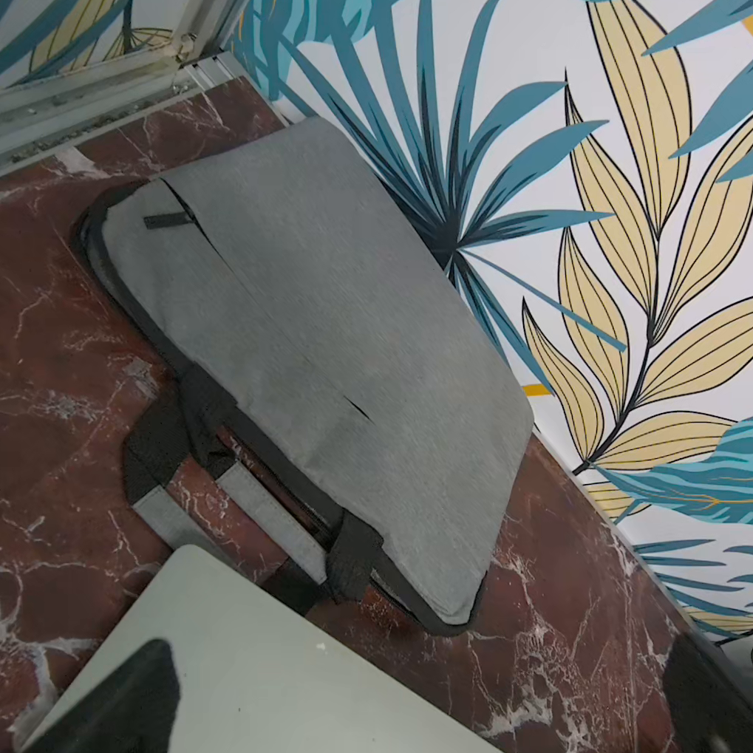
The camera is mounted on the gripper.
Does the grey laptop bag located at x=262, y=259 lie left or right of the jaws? left
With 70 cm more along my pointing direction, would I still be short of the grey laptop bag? no
